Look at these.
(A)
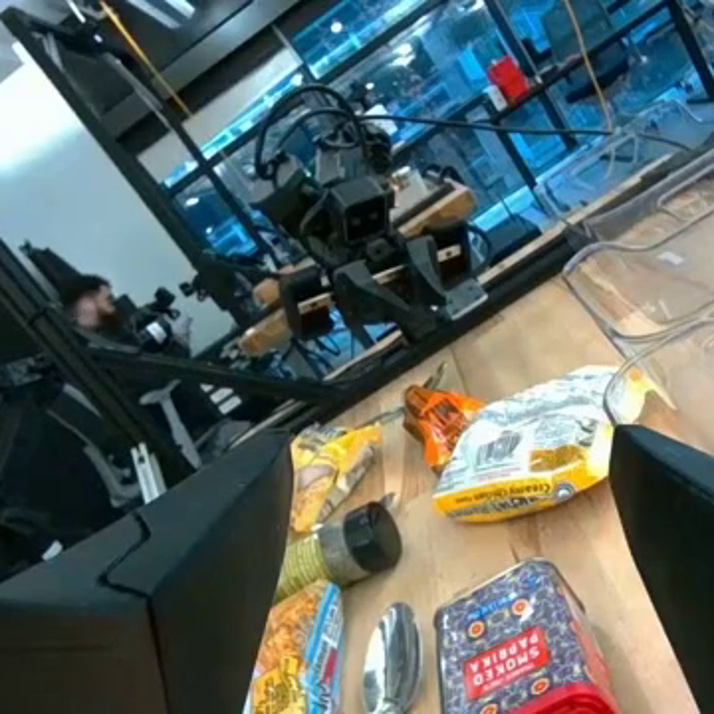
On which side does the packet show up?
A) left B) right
B)
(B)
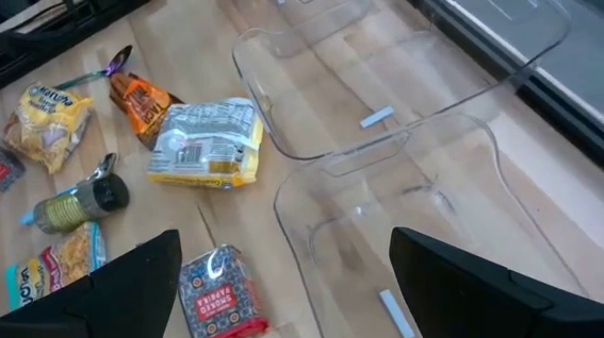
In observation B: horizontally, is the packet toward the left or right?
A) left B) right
A)
